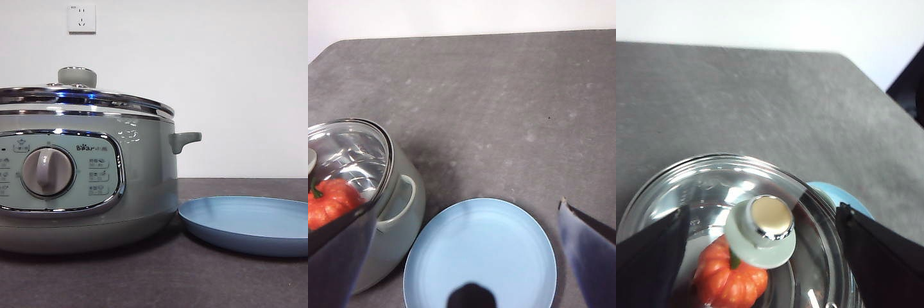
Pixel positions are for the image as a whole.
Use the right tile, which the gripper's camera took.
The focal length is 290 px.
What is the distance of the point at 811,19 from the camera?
0.90m

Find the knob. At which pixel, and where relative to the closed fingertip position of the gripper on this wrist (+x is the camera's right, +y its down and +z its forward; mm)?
[763, 231], offset (-3, 37, 109)

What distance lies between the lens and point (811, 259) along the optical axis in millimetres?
352

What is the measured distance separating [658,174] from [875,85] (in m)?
0.91

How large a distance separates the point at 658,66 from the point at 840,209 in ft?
2.04

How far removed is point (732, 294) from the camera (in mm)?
282

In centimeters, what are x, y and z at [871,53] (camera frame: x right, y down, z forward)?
(40.9, -40.7, 118.8)

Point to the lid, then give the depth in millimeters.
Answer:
[747, 217], 247 millimeters

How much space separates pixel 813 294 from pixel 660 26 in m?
0.64

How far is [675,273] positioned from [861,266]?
71 mm

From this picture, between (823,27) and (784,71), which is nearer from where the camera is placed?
(784,71)

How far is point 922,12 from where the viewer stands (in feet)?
3.74

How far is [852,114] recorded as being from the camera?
2.740 ft

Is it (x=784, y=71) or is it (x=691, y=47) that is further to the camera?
(x=784, y=71)

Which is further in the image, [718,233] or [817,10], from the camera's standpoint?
[817,10]

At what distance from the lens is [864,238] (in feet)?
0.34

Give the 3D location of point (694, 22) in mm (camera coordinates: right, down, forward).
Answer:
(-184, -320, 707)

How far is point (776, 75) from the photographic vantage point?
32.17 inches

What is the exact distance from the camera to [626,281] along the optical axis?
0.262ft
